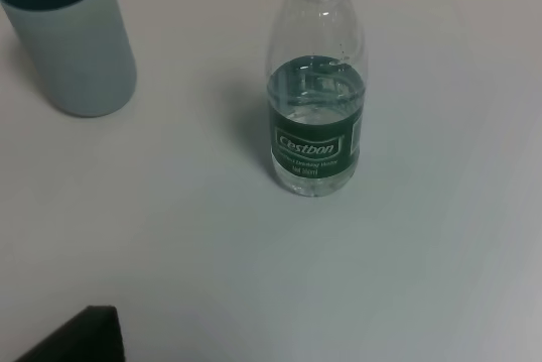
<question>Supposing the image were spun a quarter turn twice, would the cup lie to the right or left of the bottle located at (315, 115)? Answer in JSON.</question>
<answer>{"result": "right"}</answer>
<question>Which way should the gripper move sideways to back away from the cup, left or right, from the camera's view? Answer in JSON.</question>
<answer>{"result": "right"}</answer>
